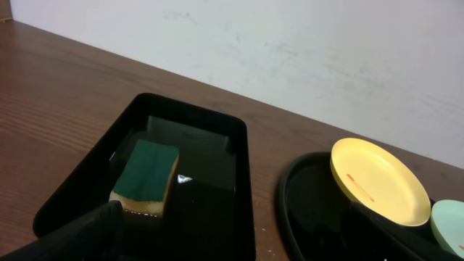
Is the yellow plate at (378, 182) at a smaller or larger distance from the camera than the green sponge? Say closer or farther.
farther
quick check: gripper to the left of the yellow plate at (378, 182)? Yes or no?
Yes.
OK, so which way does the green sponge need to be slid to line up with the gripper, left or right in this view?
right
